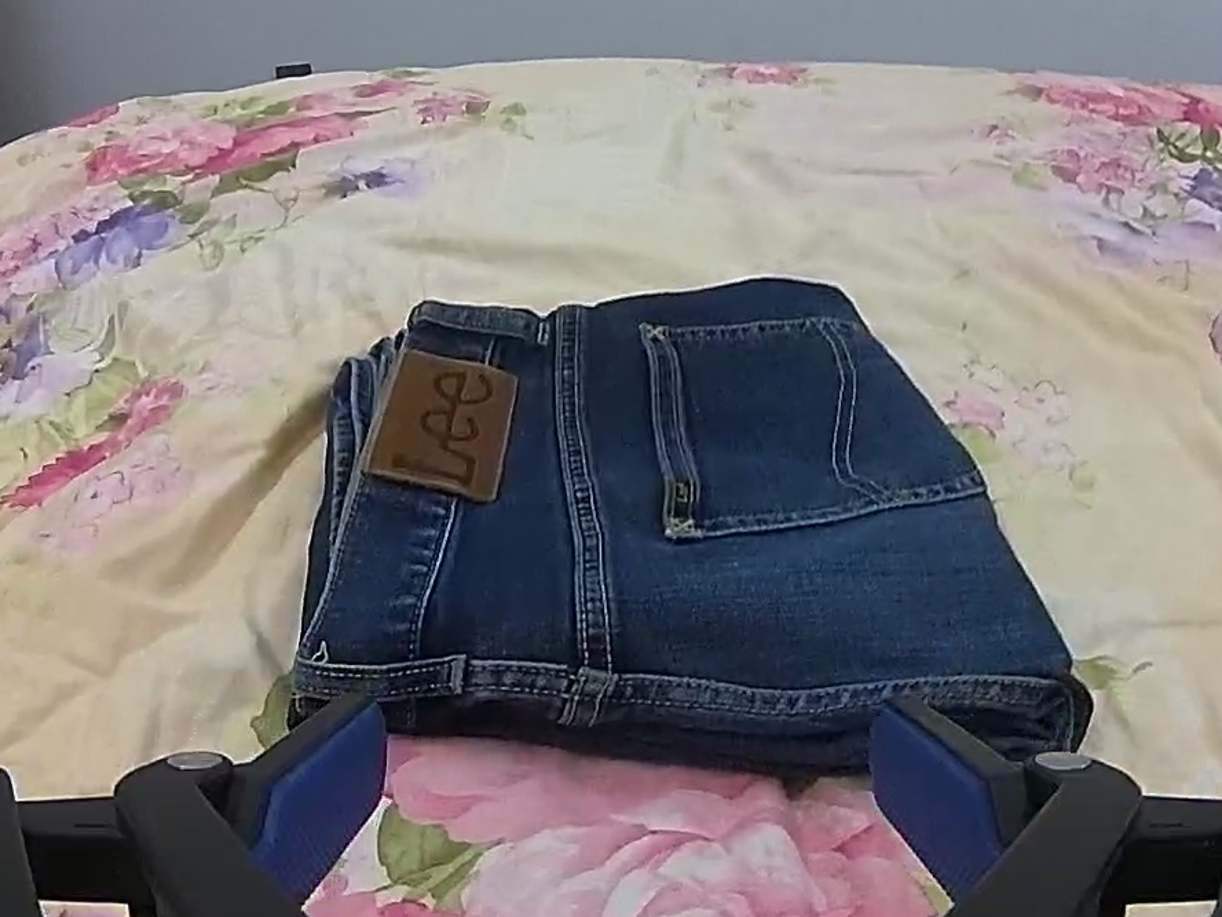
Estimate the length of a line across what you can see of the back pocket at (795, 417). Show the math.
Physical span: about 12.1 cm
Edges: (653, 434), (927, 402)
Apparent span = sqrt((927 - 653)^2 + (434 - 402)^2) = 276 px
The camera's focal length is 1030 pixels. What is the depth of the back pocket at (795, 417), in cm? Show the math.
Distance from the camera = focal length * physical span / apparent span = 1030 * 12.1 / 276 = 45.2 cm
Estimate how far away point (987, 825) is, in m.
0.100
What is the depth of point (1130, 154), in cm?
71.1
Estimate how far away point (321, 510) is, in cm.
39.3
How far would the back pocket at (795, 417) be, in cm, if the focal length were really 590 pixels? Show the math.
Distance from the camera = focal length * physical span / apparent span = 590 * 12.1 / 276 = 25.9 cm
